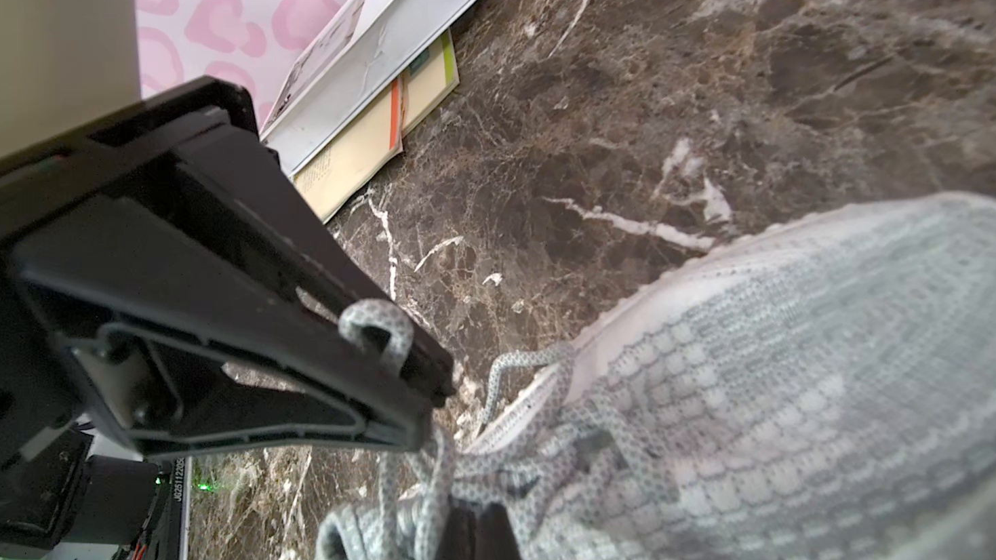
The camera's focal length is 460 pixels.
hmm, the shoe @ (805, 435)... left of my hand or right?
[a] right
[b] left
[a]
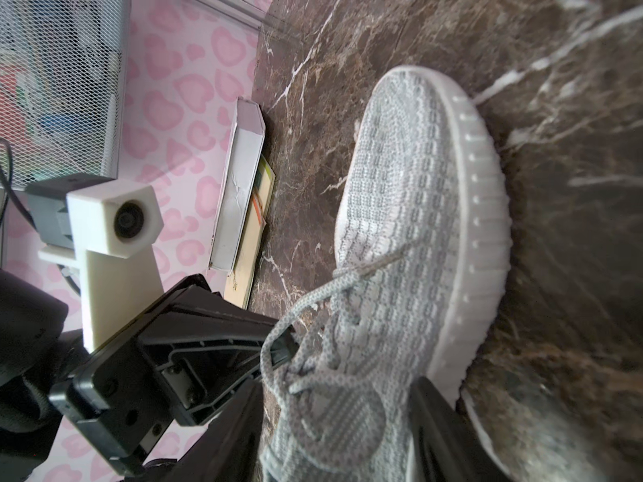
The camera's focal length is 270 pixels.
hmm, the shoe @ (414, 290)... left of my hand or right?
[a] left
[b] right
[b]
